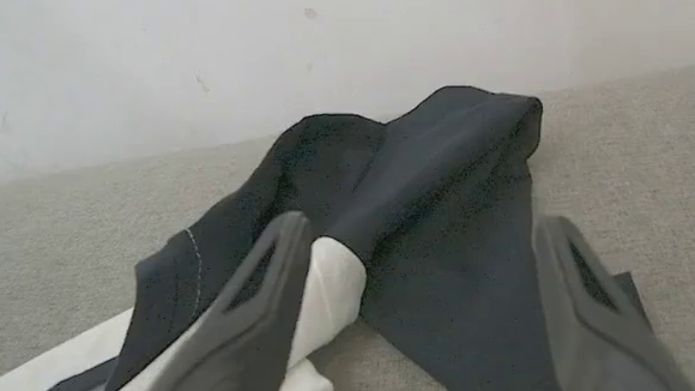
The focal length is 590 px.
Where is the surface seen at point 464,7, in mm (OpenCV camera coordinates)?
(94, -154, 469)

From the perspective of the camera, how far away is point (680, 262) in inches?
8.88

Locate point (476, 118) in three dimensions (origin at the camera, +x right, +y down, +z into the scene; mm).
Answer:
(63, -38, 284)

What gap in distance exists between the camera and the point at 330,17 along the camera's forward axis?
19.61 inches

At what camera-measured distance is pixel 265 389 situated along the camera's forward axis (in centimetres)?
8.8

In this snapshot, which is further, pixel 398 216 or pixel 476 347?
pixel 398 216

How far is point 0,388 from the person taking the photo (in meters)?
0.273

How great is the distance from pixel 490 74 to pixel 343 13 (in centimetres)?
13.8

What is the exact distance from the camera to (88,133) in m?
0.630

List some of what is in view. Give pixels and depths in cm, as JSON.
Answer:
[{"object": "garment", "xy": [430, 184], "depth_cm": 25.9}]

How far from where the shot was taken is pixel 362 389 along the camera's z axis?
8.74 inches

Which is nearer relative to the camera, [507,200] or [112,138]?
[507,200]

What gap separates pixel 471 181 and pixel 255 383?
0.660ft

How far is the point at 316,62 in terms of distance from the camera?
52.9 cm

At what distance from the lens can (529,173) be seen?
0.955ft

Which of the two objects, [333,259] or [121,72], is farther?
[121,72]

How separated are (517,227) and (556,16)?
0.913ft
